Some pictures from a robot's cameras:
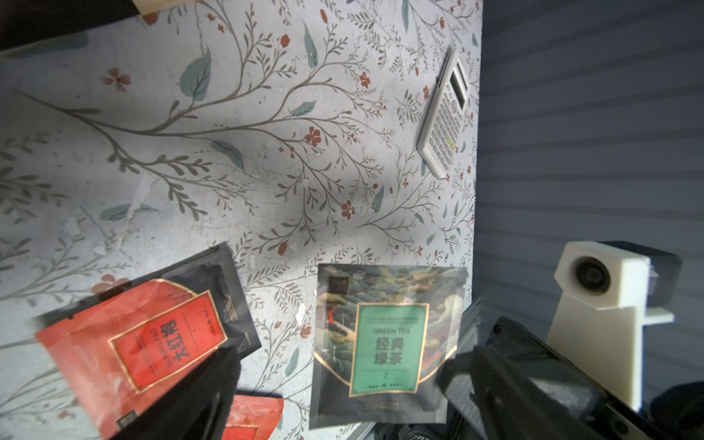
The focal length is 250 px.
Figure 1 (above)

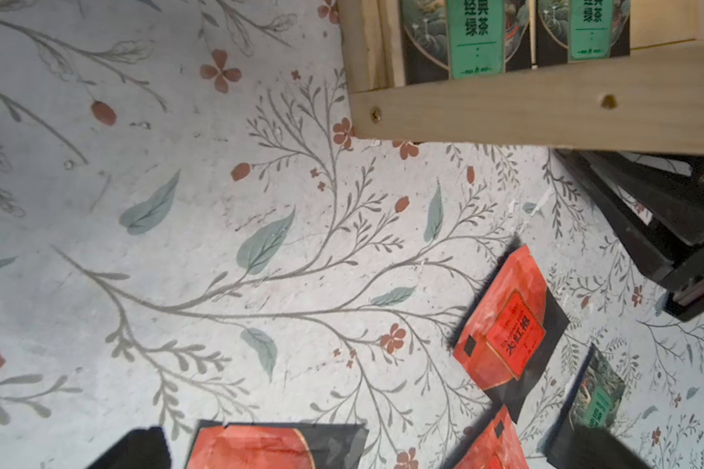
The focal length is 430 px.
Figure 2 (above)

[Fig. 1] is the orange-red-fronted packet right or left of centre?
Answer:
left
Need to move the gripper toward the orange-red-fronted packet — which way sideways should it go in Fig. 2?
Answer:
right
